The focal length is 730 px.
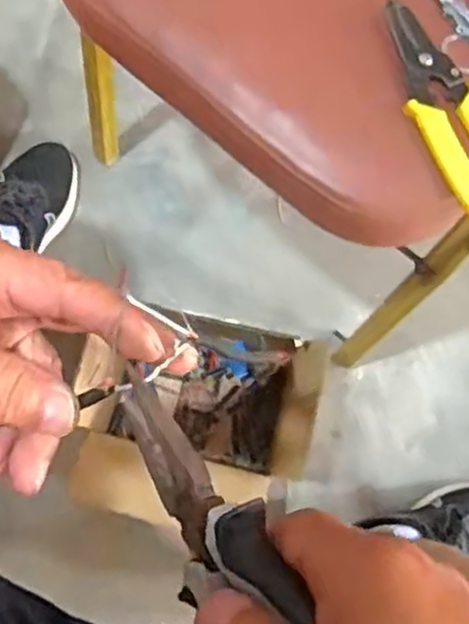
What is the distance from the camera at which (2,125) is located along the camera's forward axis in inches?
38.88

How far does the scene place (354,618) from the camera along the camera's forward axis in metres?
0.20

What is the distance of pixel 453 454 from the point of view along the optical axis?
2.794 feet

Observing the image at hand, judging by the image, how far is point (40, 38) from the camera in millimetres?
968

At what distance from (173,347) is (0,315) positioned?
0.07 m

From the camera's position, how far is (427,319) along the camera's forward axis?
917 millimetres

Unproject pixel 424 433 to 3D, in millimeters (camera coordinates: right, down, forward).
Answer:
(212, 130, 861)

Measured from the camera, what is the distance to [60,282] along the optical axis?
0.913 ft

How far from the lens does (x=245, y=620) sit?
23.3 centimetres

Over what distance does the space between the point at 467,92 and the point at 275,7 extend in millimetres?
148

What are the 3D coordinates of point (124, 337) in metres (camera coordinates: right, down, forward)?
(-0.043, 0.009, 0.284)

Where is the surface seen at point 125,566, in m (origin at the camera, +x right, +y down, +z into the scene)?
(-0.117, 0.262, 0.813)

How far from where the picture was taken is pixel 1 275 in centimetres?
27.6

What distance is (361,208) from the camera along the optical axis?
481 mm

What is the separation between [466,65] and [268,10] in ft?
0.47
